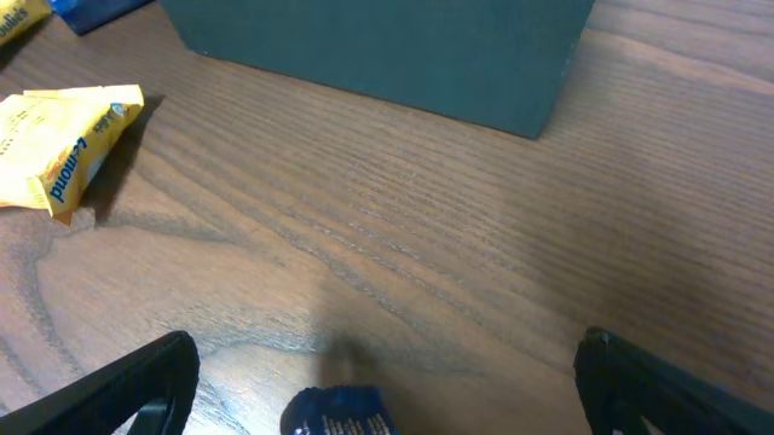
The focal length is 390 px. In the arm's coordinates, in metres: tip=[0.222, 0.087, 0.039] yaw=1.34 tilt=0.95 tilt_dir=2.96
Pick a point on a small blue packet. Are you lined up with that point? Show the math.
Small blue packet: pixel (340, 410)
Where the gripper would land if lowered straight down: (393, 384)
Error right in the image ≈ -0.015 m
Error up in the image ≈ -0.010 m
Image right, in the arm's axes = (cos(yaw), sin(yaw)) = (cos(1.34), sin(1.34)) = (0.229, 0.973)
Image up, in the arm's axes = (-sin(yaw), cos(yaw)) = (-0.973, 0.229)
Move = error right × image right + error up × image up = -0.015 × (0.229, 0.973) + (-0.010) × (-0.973, 0.229) = (0.006, -0.017) m
New position = tip + move = (0.222, 0.087) + (0.006, -0.017) = (0.228, 0.070) m
Distance to move = √(0.006² + (-0.017)²) = 0.018 m
Lined up (within 0.02 m)? 0.018 < 0.02, so yes
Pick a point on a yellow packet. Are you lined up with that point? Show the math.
Yellow packet: pixel (63, 126)
Where the gripper would land if lowered straight down: (393, 384)
Error right in the image ≈ -0.147 m
Error up in the image ≈ 0.104 m
Image right, in the arm's axes = (cos(yaw), sin(yaw)) = (cos(1.34), sin(1.34)) = (0.229, 0.973)
Image up, in the arm's axes = (-sin(yaw), cos(yaw)) = (-0.973, 0.229)
Move = error right × image right + error up × image up = -0.147 × (0.229, 0.973) + 0.104 × (-0.973, 0.229) = (-0.135, -0.119) m
New position = tip + move = (0.222, 0.087) + (-0.135, -0.119) = (0.087, -0.032) m
Distance to move = √((-0.135)² + (-0.119)²) = 0.180 m
Lined up (within 0.02 m)? 0.180 ≥ 0.02, so no
